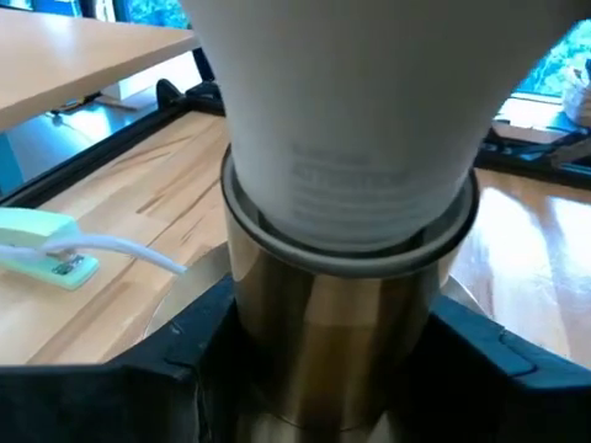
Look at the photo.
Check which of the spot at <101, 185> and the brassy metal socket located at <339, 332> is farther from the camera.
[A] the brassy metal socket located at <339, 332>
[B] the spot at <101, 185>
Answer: B
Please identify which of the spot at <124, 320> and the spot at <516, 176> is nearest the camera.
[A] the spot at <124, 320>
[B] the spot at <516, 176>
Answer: A
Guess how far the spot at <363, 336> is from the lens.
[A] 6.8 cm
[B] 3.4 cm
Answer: A
